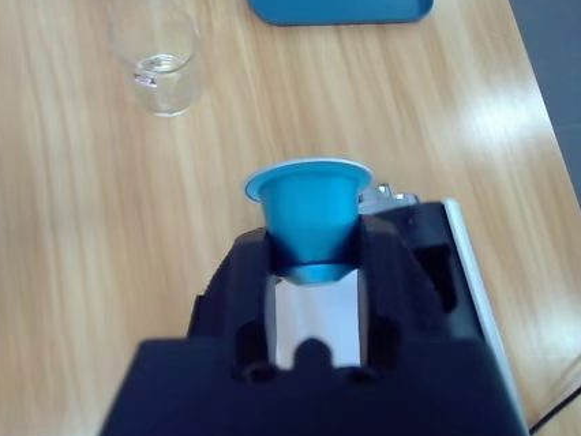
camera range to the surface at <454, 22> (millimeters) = 536
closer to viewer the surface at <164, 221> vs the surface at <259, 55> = surface at <164, 221>
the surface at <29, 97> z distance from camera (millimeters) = 408
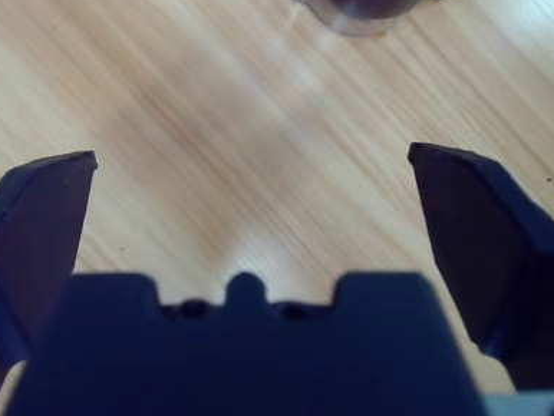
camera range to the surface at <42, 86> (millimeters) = 218
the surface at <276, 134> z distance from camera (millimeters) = 241
